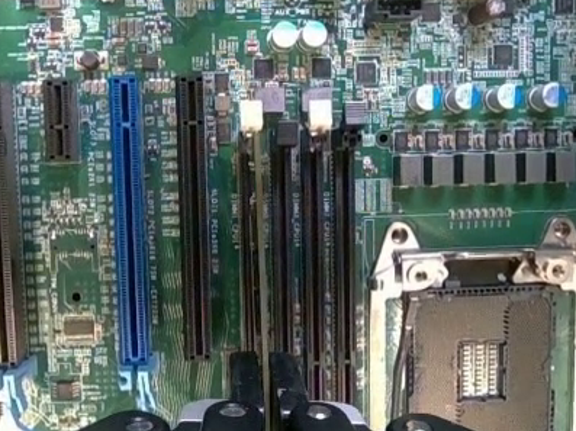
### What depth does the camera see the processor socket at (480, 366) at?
0.205 m.

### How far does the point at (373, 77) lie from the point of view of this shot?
0.192 m.

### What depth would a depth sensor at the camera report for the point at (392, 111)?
0.194 m.

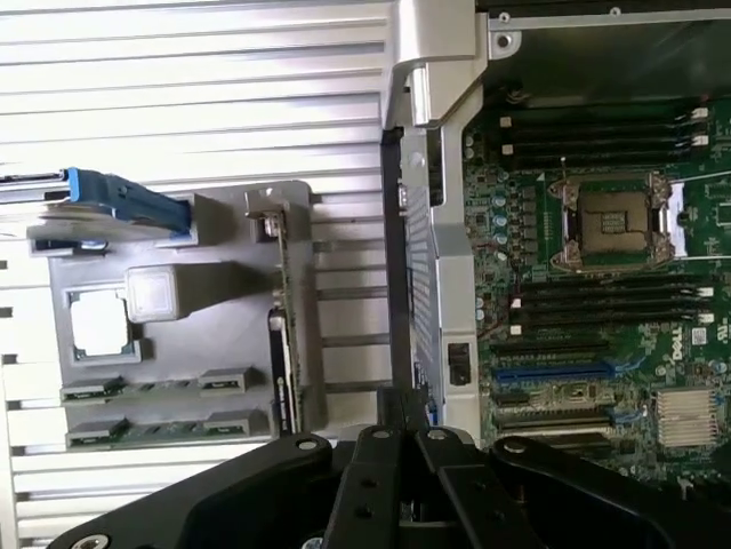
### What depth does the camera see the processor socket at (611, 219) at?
0.355 m.

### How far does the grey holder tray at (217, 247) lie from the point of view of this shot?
0.366 m.

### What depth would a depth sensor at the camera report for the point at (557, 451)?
0.103 m.

